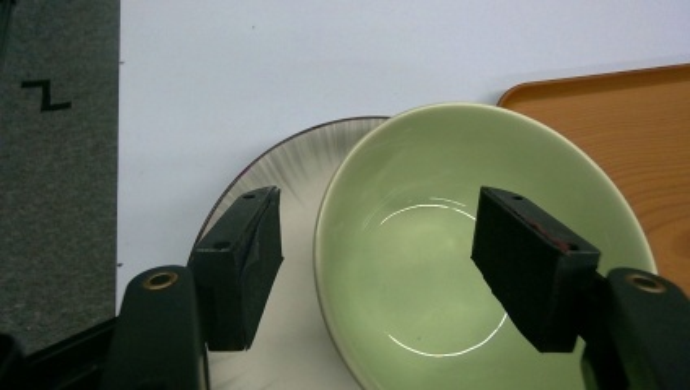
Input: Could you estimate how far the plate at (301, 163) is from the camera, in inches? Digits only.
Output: 7.2
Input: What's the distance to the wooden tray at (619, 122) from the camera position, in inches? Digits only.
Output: 9.3
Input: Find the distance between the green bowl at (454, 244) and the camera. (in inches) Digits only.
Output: 7.4
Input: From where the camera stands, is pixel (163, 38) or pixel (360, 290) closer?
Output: pixel (360, 290)
